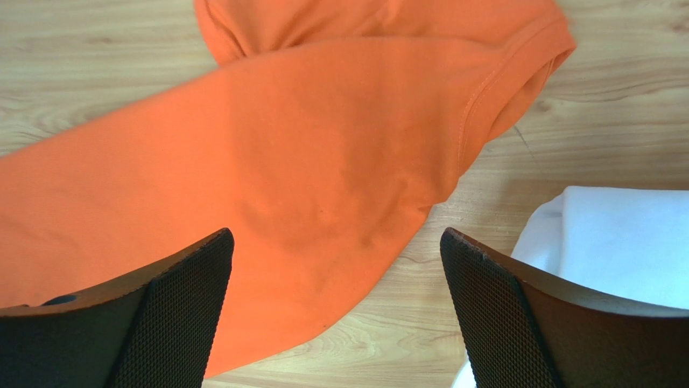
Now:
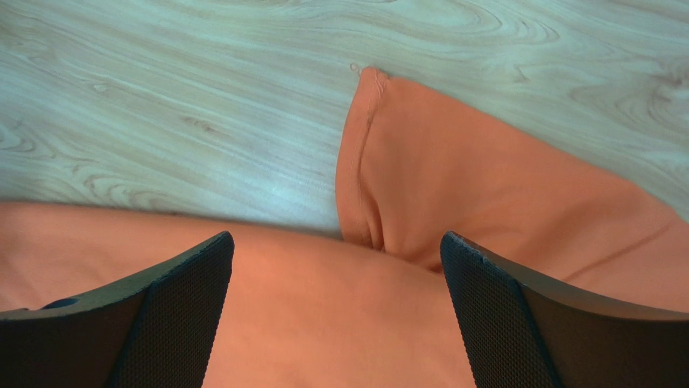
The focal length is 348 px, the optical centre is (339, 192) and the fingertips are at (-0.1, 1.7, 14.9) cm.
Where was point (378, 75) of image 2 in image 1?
out of view
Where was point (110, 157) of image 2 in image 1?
[47, 95]
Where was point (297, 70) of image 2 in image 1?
out of view
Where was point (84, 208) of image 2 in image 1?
[41, 145]
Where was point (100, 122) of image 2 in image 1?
[31, 71]
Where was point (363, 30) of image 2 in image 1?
out of view
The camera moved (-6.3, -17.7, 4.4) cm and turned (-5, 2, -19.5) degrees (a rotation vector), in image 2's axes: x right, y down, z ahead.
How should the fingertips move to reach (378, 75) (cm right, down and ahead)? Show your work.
Same point in image 1: out of view, so can't triangulate
Depth ≈ 21.0 cm
Right of the camera = (x - centre x) · depth / focal length = (378 - 339) · 21.0 / 348 = 2.4 cm
Down from the camera = (y - centre y) · depth / focal length = (75 - 192) · 21.0 / 348 = -7.1 cm
From the fingertips = (right, down, depth) - fingertips = (2.4, -7.1, 21.0) - (-0.1, 1.7, 14.9) = (2.5, -8.8, 6.1) cm
Would the fingertips close on that exact spot? no
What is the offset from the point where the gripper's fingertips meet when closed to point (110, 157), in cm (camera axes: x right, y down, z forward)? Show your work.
Same point in image 1: (47, 95)
Lens distortion: small
Corrected for the turn = (47, 95) rotated by (5, -2, 19.5) degrees = (72, -44)
Parallax in y = -44 - 157 = -201 px
Pixels from centre = -44 - 192 = -236 px
Depth = (focal length · move down - pixels from centre · move ahead) / parallax = (348 · (-17.7) - (-236) · 4.4) / (-201) = (-6159.6 - (-1038.4)) / (-201) = -5121.2 / (-201) = 25.5 cm
Right of the camera ≈ -17.0 cm
Down from the camera ≈ -2.7 cm
From the fingertips = (right, down, depth) - fingertips = (-17.0, -2.7, 25.5) - (-0.1, 1.7, 14.9) = (-16.9, -4.4, 10.6) cm
Would the fingertips close on that exact spot? no
